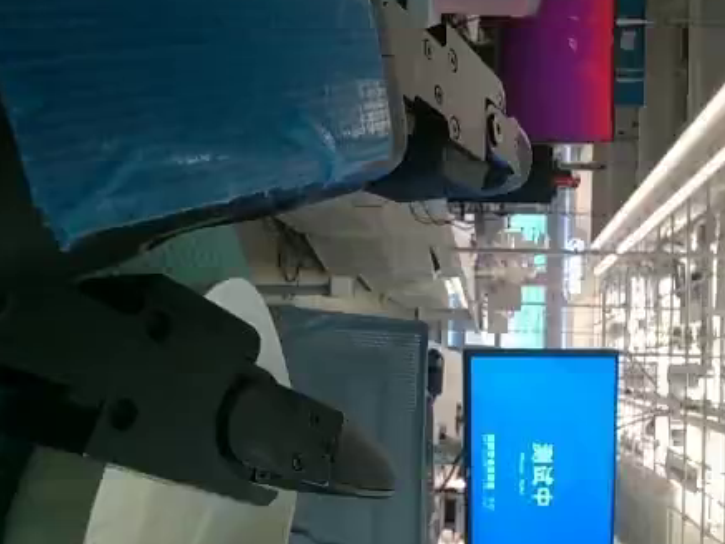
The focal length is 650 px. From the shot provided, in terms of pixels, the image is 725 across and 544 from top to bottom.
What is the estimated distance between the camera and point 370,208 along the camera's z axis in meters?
2.499

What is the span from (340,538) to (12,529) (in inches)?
41.31

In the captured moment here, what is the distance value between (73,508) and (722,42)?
16.784 feet

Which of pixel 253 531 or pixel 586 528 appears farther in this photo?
pixel 586 528

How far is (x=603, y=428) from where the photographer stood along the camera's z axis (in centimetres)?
144.0

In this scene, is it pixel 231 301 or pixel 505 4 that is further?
pixel 505 4

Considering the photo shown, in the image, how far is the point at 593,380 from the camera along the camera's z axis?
4.764 ft

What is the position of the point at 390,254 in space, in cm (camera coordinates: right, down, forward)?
(14.2, -8.0, 320.1)

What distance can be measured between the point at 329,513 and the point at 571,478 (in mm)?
590

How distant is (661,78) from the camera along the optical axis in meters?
4.588

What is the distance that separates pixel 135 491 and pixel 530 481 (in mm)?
1267

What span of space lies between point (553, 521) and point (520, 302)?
3813 millimetres

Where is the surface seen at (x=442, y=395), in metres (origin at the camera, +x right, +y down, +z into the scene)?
(0.218, 0.337, 1.743)

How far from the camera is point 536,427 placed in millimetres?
1464

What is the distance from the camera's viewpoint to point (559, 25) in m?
1.980

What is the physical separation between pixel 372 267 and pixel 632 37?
2.047m

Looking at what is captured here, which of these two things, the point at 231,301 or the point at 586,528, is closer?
the point at 231,301

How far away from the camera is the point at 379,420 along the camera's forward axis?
118.2 cm

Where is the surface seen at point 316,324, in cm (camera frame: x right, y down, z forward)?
(-8.6, 10.1, 124.3)

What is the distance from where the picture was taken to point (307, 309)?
1.259 meters

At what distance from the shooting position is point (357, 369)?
1.202m
